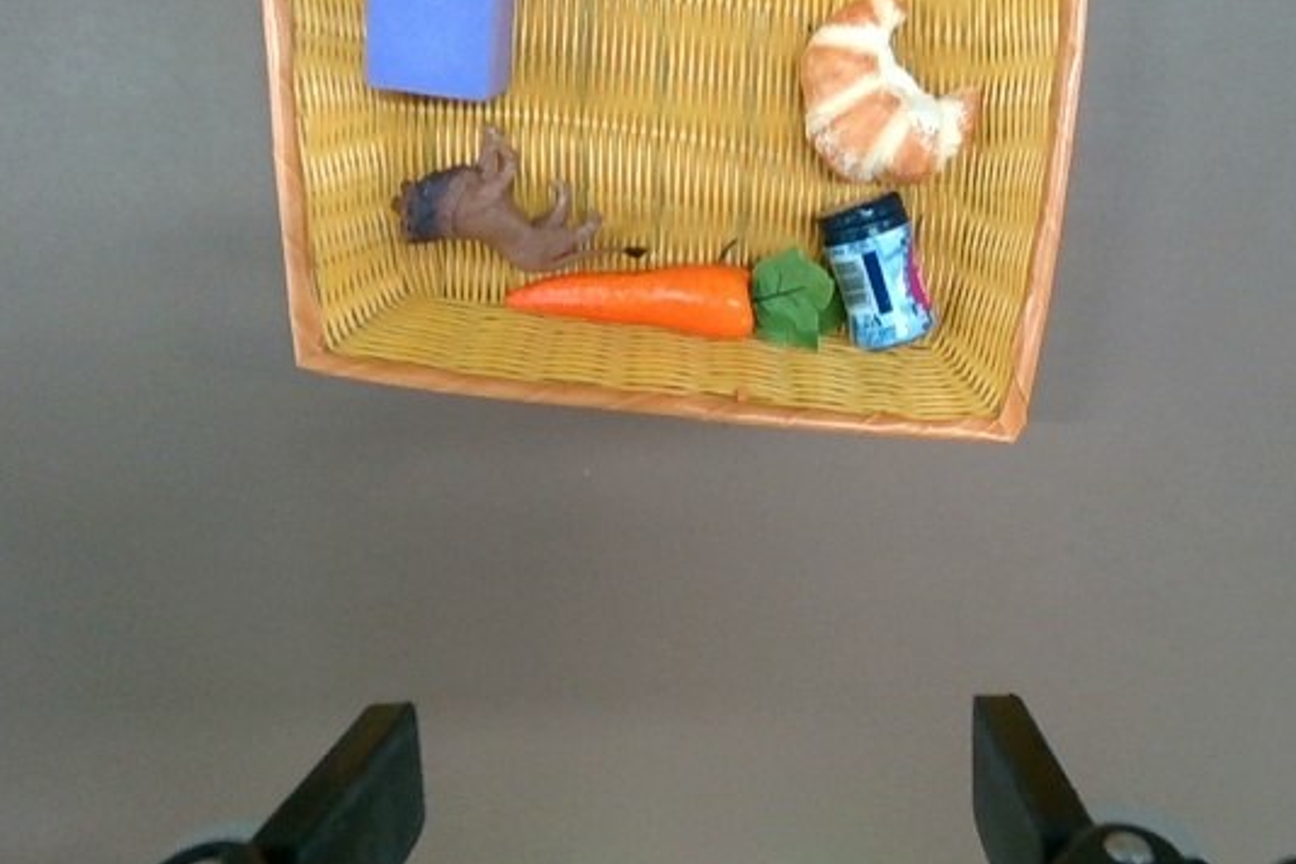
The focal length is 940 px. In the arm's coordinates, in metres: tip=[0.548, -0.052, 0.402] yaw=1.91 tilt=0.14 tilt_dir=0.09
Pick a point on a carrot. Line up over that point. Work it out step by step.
Carrot: at (695, 299)
Where the gripper would land: (758, 314)
Error right in the image ≈ -0.034 m
Error up in the image ≈ 0.009 m
Image right, in the arm's axes = (cos(yaw), sin(yaw)) = (cos(1.91), sin(1.91)) = (-0.333, 0.943)
Image up, in the arm's axes = (-sin(yaw), cos(yaw)) = (-0.943, -0.333)
Move = error right × image right + error up × image up = -0.034 × (-0.333, 0.943) + 0.009 × (-0.943, -0.333) = (0.003, -0.035) m
New position = tip + move = (0.548, -0.052) + (0.003, -0.035) = (0.551, -0.087) m
Distance to move = √(0.003² + (-0.035)²) = 0.035 m
Lined up before moving (within 0.02 m)? 0.035 ≥ 0.02, so no
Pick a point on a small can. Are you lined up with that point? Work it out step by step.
Small can: at (867, 239)
Where the gripper would land: (758, 314)
Error right in the image ≈ 0.058 m
Error up in the image ≈ 0.042 m
Image right, in the arm's axes = (cos(yaw), sin(yaw)) = (cos(1.91), sin(1.91)) = (-0.333, 0.943)
Image up, in the arm's axes = (-sin(yaw), cos(yaw)) = (-0.943, -0.333)
Move = error right × image right + error up × image up = 0.058 × (-0.333, 0.943) + 0.042 × (-0.943, -0.333) = (-0.059, 0.041) m
New position = tip + move = (0.548, -0.052) + (-0.059, 0.041) = (0.489, -0.011) m
Distance to move = √((-0.059)² + 0.041²) = 0.072 m
Lined up (within 0.02 m)? 0.072 ≥ 0.02, so no
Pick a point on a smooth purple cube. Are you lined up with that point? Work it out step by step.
Smooth purple cube: at (442, 15)
Where the gripper would land: (758, 314)
Error right in the image ≈ -0.148 m
Error up in the image ≈ 0.154 m
Image right, in the arm's axes = (cos(yaw), sin(yaw)) = (cos(1.91), sin(1.91)) = (-0.333, 0.943)
Image up, in the arm's axes = (-sin(yaw), cos(yaw)) = (-0.943, -0.333)
Move = error right × image right + error up × image up = -0.148 × (-0.333, 0.943) + 0.154 × (-0.943, -0.333) = (-0.096, -0.191) m
New position = tip + move = (0.548, -0.052) + (-0.096, -0.191) = (0.452, -0.243) m
Distance to move = √((-0.096)² + (-0.191)²) = 0.214 m
Lined up (within 0.02 m)? 0.214 ≥ 0.02, so no
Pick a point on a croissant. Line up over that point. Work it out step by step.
Croissant: at (879, 129)
Where the gripper would land: (758, 314)
Error right in the image ≈ 0.064 m
Error up in the image ≈ 0.097 m
Image right, in the arm's axes = (cos(yaw), sin(yaw)) = (cos(1.91), sin(1.91)) = (-0.333, 0.943)
Image up, in the arm's axes = (-sin(yaw), cos(yaw)) = (-0.943, -0.333)
Move = error right × image right + error up × image up = 0.064 × (-0.333, 0.943) + 0.097 × (-0.943, -0.333) = (-0.113, 0.028) m
New position = tip + move = (0.548, -0.052) + (-0.113, 0.028) = (0.435, -0.024) m
Distance to move = √((-0.113)² + 0.028²) = 0.116 m
Lined up before moving (within 0.02 m)? 0.116 ≥ 0.02, so no
